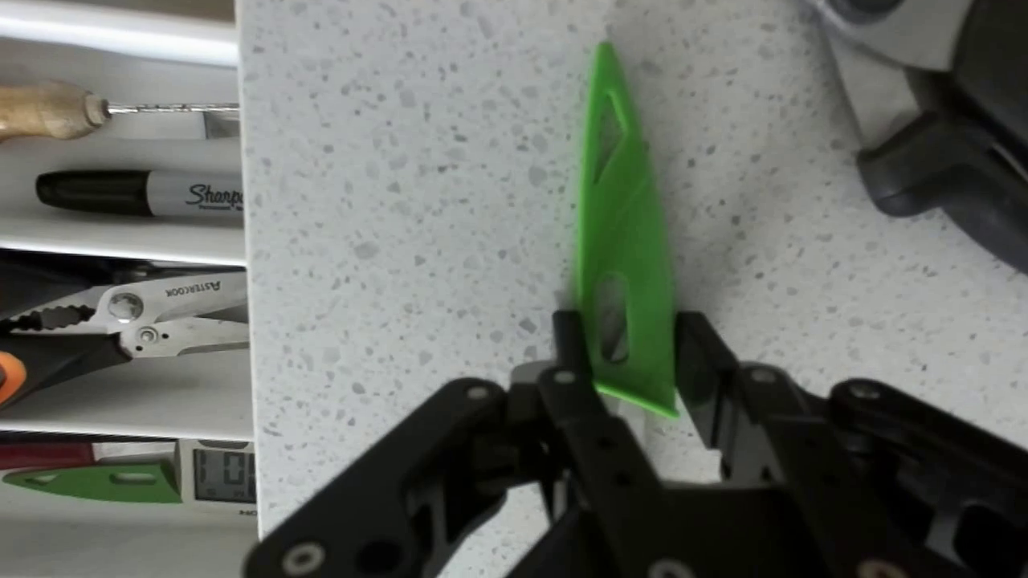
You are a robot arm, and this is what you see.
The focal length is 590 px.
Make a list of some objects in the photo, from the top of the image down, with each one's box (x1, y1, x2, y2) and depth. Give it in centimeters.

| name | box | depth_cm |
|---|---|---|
| white drawer organizer | [0, 0, 257, 578] | 26.7 |
| wooden handle tool | [0, 81, 239, 141] | 26.0 |
| black sharpie marker | [36, 170, 244, 222] | 28.6 |

